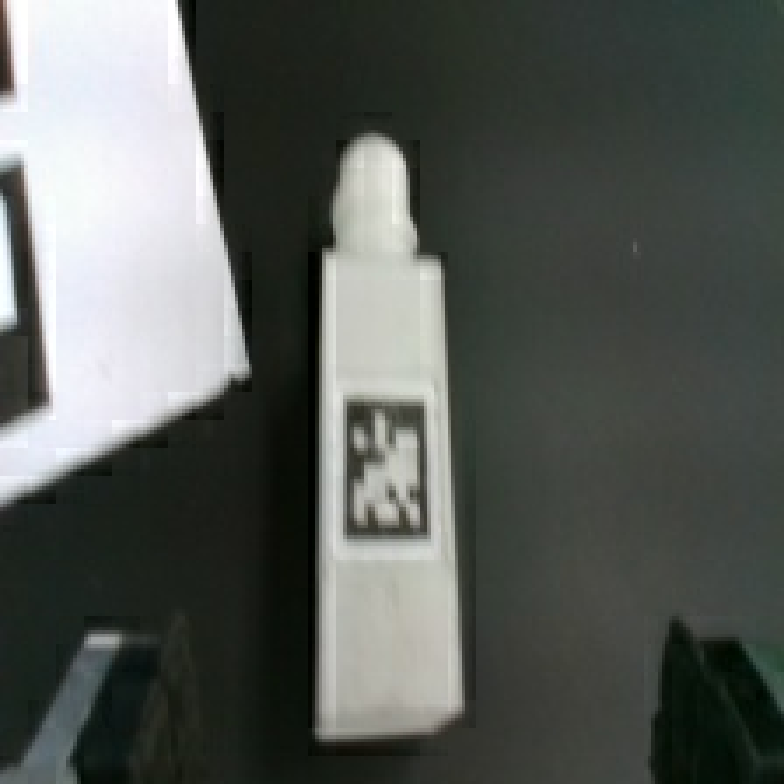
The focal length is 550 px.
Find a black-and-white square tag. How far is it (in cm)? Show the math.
Position in the image: (386, 439)
Edge pixels: (348, 469), (425, 469)
Size in the image = 425 − 348 = 77 px
Actual size ≈ 1.8 cm
Distance = focal length × actual size ÷ size in the image = 550 × 1.8 ÷ 77 = 12.9 cm
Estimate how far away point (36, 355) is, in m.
0.15
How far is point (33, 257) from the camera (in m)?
0.16
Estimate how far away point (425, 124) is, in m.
0.19
